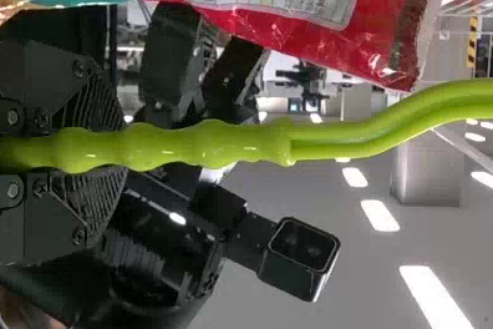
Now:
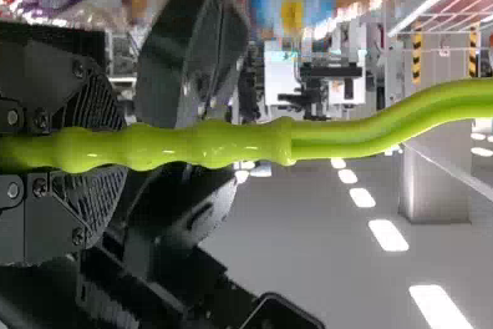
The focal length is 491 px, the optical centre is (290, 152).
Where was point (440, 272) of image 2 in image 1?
[430, 253]
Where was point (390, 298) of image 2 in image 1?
[380, 277]
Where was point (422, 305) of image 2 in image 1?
[412, 286]
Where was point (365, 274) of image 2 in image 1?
[356, 253]
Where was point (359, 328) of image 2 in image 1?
[349, 305]
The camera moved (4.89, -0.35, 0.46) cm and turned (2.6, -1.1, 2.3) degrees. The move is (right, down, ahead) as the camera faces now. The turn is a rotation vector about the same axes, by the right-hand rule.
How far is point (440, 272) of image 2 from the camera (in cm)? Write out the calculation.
In image 1: (430, 253)
Lens distortion: small
Without the rotation = (430, 253) rotated by (-2.6, 1.1, -2.3) degrees = (446, 271)
Shift in x = 446 - 440 = 6 px, too small to triangulate
Depth by eye ≈ 369.2 cm
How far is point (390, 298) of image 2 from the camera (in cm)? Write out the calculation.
In image 1: (380, 277)
Lens distortion: small
Without the rotation = (380, 277) rotated by (-2.6, 1.1, -2.3) degrees = (396, 298)
Shift in x = 396 - 390 = 6 px, too small to triangulate
Depth by eye ≈ 335.2 cm
